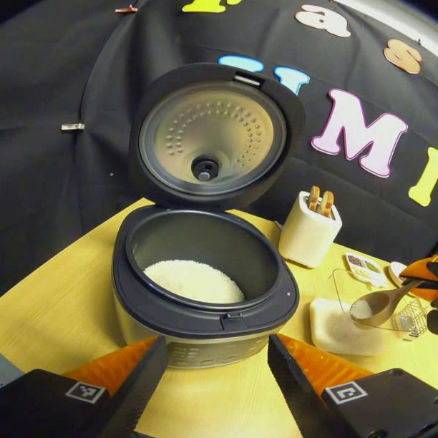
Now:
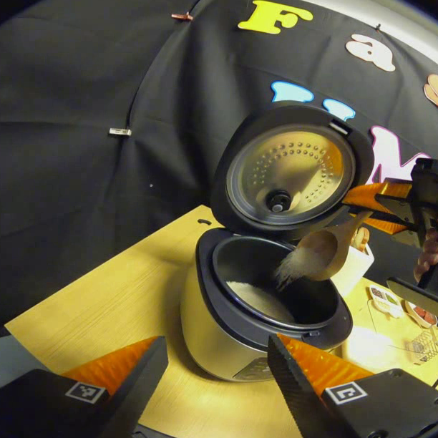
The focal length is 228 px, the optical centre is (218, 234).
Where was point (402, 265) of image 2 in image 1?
[382, 231]
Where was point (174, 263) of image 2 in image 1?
hidden
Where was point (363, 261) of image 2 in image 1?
[330, 227]
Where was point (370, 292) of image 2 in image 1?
[347, 260]
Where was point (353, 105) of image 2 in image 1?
[307, 71]
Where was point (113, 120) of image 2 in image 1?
[65, 117]
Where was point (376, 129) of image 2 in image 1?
[334, 92]
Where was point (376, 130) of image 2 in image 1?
[334, 93]
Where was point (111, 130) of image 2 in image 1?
[63, 127]
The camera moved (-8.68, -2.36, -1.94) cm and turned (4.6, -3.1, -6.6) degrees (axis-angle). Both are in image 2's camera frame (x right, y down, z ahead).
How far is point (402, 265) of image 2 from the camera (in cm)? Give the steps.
In image 1: (382, 231)
Lens distortion: too large to triangulate
Estimated depth ≈ 77.2 cm
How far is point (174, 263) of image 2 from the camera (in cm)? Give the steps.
In image 1: hidden, so can't triangulate
Estimated depth ≈ 49.9 cm
